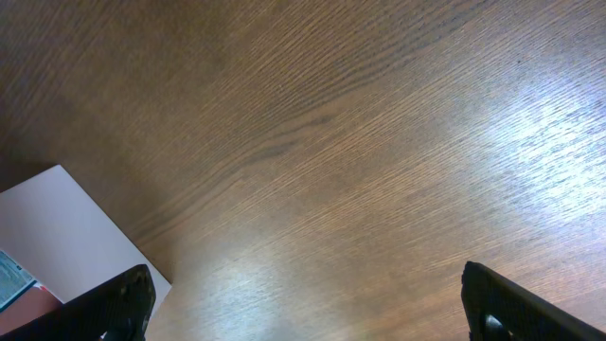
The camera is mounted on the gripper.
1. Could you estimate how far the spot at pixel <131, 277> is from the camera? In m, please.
about 0.084 m
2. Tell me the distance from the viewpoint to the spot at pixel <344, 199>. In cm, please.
about 29.0 cm
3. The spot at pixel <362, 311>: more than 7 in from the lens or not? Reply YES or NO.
YES
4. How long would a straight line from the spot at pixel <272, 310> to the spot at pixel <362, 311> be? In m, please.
about 0.109 m
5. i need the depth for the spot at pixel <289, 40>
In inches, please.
about 9.2 in
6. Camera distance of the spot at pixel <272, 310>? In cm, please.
about 37.7 cm
